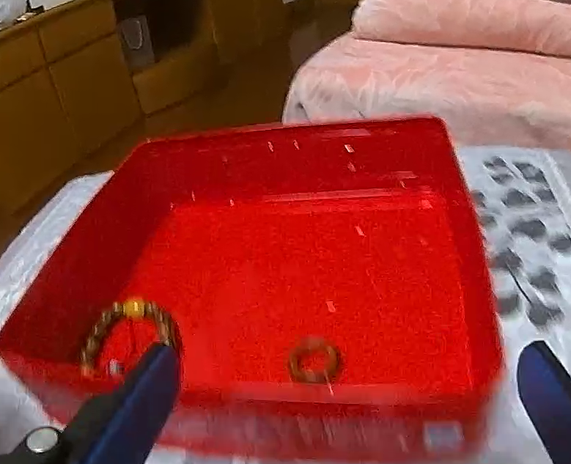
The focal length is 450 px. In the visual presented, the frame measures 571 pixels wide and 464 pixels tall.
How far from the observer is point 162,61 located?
1.925m

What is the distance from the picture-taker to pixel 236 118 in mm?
1811

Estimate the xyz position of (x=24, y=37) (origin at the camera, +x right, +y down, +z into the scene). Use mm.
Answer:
(-949, -670, 1297)

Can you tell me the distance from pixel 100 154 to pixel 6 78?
530 millimetres

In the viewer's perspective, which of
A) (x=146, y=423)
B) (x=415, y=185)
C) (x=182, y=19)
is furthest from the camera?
(x=182, y=19)

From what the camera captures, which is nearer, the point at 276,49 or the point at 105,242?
the point at 105,242

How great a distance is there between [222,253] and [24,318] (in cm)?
15.5

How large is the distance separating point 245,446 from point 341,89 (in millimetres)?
664

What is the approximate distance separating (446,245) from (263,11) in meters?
2.553

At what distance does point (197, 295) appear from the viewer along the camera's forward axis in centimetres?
30.3

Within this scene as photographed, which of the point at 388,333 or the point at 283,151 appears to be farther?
the point at 283,151

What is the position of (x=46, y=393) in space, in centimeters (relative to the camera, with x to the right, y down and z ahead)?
(-12.6, 8.1, 19.8)

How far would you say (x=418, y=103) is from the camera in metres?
0.684

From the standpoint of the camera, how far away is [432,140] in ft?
1.021

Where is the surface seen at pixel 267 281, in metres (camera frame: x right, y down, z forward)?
(-0.013, 0.033, 0.302)

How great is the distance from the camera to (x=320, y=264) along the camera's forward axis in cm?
30.5

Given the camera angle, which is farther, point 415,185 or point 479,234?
point 415,185

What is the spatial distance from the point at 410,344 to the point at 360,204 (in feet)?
0.456

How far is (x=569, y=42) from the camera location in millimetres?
668

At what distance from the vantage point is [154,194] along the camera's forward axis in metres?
0.374

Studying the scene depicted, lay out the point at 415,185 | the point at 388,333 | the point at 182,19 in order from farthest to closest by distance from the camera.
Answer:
1. the point at 182,19
2. the point at 415,185
3. the point at 388,333

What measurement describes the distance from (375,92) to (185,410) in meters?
0.650

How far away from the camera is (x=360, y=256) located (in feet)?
0.997
